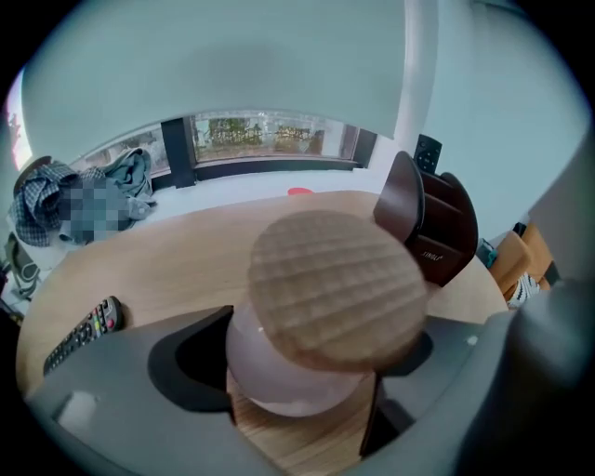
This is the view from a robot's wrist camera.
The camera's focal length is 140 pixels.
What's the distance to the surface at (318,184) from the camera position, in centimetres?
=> 53.8 cm
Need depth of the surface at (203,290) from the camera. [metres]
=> 0.119 m
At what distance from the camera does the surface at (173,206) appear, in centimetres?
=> 33.1 cm
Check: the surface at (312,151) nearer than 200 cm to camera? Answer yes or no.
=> yes
